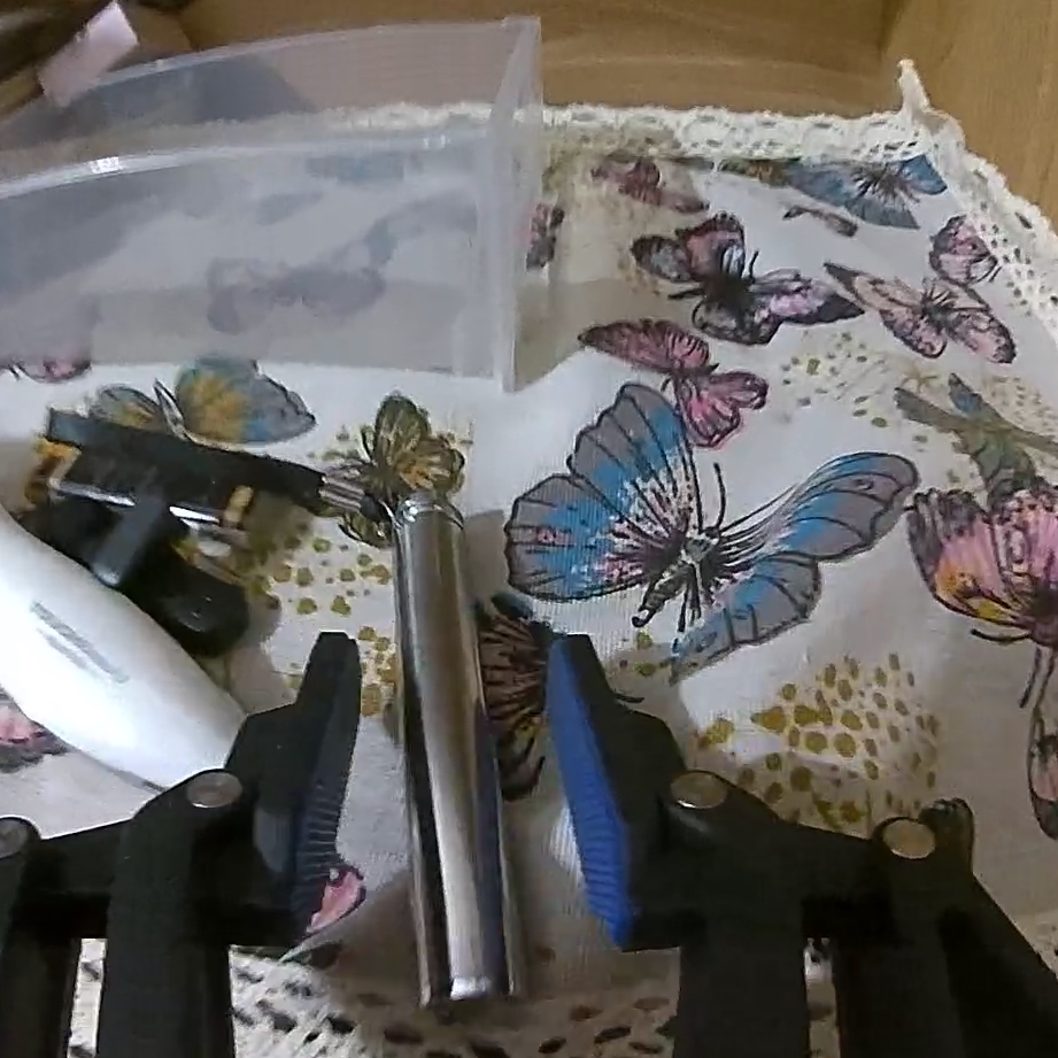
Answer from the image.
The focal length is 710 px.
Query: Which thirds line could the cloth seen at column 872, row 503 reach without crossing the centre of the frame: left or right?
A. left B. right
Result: B.
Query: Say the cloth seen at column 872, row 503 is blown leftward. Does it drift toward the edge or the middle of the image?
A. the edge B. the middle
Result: B.
